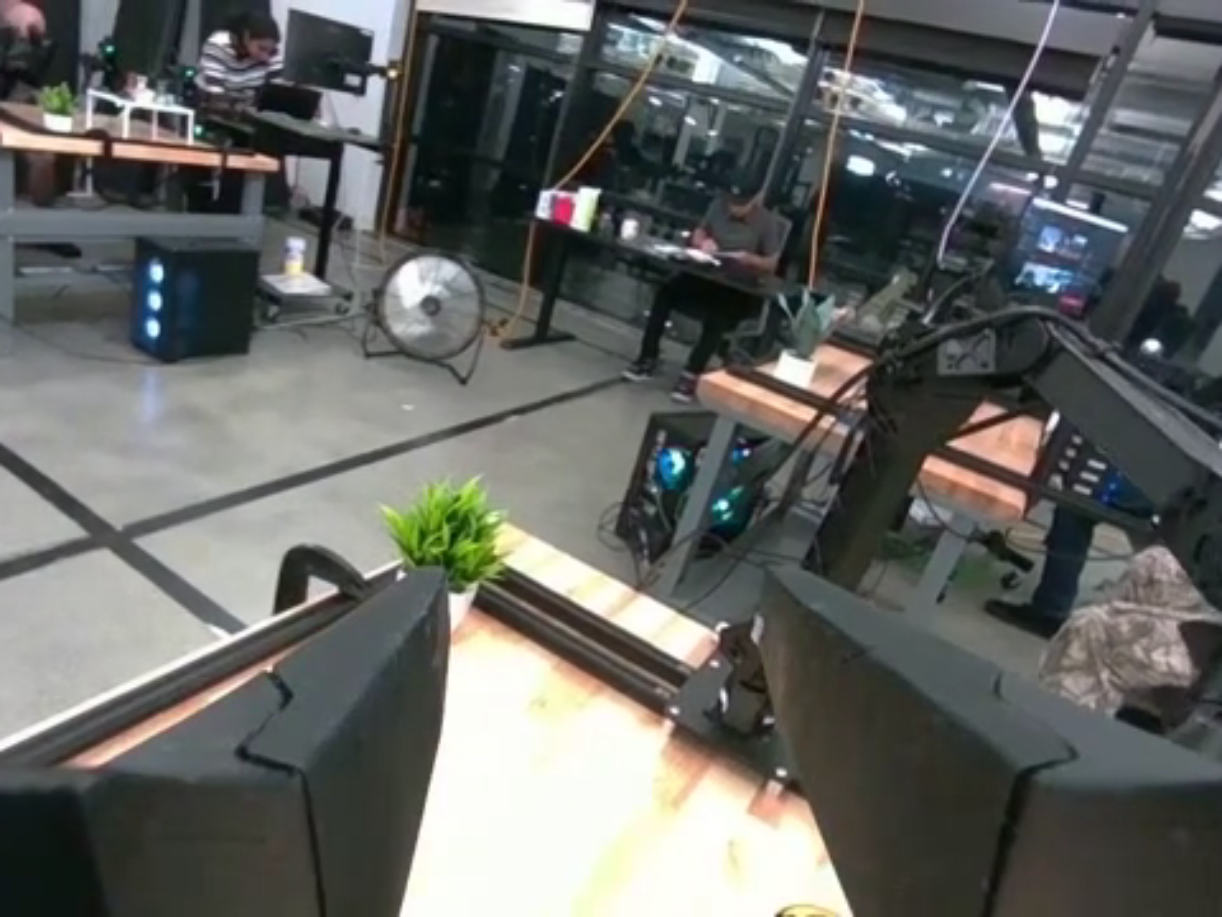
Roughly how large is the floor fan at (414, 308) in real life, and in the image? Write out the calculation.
Real span ≈ 66.1 cm
Endpoints: (372, 297), (482, 326)
Span in pixels = √((482 − 372)² + (326 − 297)²) = 114 px
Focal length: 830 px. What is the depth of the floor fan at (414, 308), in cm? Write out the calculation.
Distance from the camera = focal length × real span / span in pixels = 830 × 66.1 / 114 = 481.3 cm
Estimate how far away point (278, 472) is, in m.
3.258
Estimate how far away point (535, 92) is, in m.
5.409
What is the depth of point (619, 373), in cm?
557.9
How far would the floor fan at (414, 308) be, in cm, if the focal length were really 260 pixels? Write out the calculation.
Distance from the camera = focal length × real span / span in pixels = 260 × 66.1 / 114 = 150.8 cm
